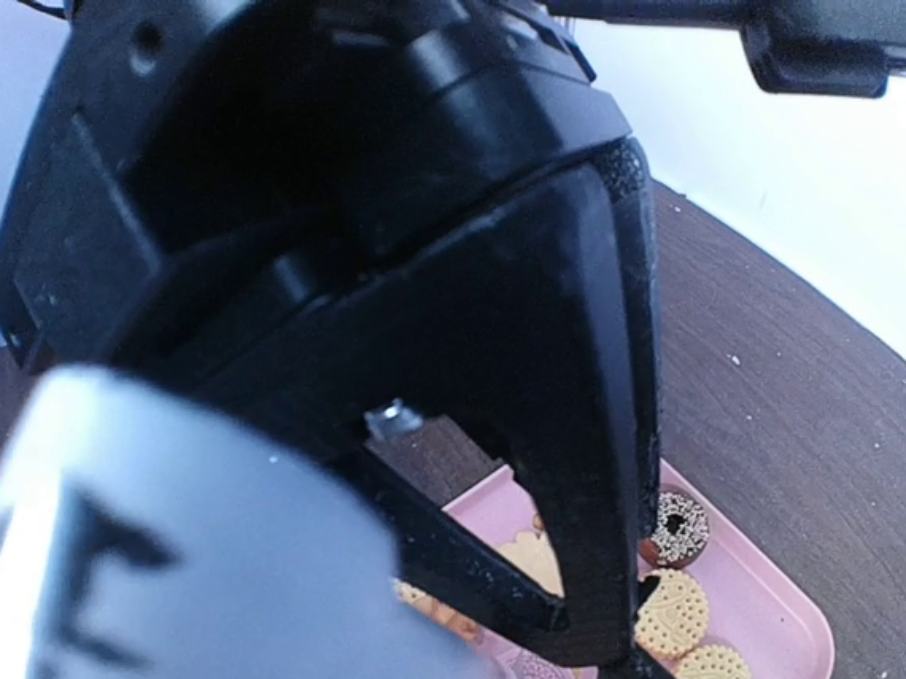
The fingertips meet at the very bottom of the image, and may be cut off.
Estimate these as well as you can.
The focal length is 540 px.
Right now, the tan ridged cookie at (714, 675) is 206 millimeters from the gripper tips.
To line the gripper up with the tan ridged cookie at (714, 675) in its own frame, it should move 140 millimeters to the right and 132 millimeters down.
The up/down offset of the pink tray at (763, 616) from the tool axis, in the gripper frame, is 129 millimeters down.
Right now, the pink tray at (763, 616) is 247 millimeters from the gripper tips.
